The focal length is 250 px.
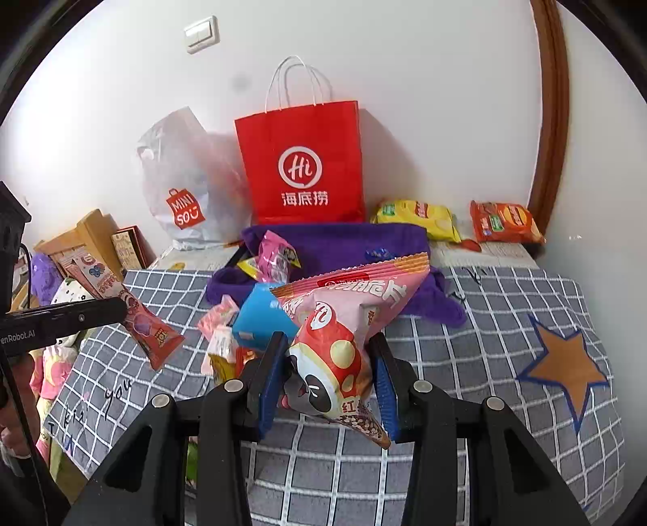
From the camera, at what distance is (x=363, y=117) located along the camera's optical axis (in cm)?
44.7

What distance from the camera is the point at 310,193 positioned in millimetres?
469

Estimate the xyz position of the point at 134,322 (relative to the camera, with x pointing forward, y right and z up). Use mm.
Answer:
(144, -148, -35)

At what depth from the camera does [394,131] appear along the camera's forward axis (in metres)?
0.457

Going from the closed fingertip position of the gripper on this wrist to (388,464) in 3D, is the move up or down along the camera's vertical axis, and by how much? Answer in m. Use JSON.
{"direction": "down", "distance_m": 0.137}

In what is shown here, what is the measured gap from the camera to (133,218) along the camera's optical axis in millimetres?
691

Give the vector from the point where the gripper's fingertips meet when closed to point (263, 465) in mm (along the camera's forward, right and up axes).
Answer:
(54, -65, -147)

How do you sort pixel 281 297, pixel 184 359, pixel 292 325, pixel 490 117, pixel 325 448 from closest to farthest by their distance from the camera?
pixel 281 297 < pixel 325 448 < pixel 292 325 < pixel 184 359 < pixel 490 117

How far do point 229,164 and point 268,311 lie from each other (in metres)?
0.399

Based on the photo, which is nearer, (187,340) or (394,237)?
(187,340)

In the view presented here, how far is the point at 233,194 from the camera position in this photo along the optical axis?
494mm

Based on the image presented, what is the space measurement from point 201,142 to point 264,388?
514 millimetres

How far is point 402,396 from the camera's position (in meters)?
0.073

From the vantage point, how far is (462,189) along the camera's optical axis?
0.514 m

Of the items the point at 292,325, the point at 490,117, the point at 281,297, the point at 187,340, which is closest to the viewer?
the point at 281,297

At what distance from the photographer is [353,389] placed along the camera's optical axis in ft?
0.289

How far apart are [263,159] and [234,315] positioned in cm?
29.8

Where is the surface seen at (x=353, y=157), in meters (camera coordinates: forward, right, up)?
(0.407, 0.042, 0.210)

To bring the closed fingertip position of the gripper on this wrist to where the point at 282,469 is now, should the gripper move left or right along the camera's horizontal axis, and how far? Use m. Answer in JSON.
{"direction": "left", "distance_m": 0.045}

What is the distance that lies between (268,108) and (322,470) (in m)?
0.619

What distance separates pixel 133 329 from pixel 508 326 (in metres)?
0.429

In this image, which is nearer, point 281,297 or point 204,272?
point 281,297

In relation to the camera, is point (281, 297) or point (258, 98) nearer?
point (281, 297)

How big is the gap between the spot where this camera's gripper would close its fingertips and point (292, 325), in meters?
0.140

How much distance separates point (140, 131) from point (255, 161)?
1.476 ft

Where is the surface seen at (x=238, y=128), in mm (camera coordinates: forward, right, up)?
(390, -172, 279)

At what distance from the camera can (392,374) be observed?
8.4 centimetres
